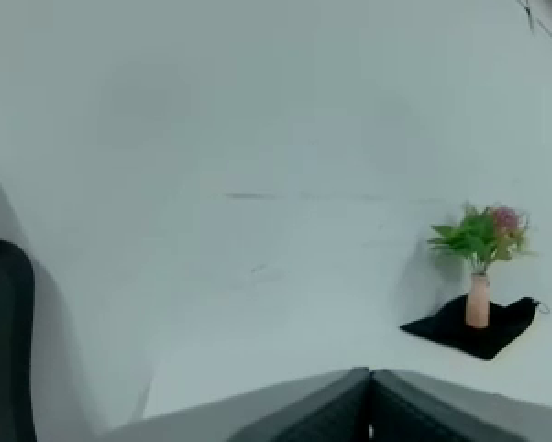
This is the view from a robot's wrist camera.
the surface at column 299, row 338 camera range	529 mm
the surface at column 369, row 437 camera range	89 mm
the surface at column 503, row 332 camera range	442 mm
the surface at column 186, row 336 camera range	483 mm
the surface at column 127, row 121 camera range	469 mm
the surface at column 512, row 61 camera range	758 mm
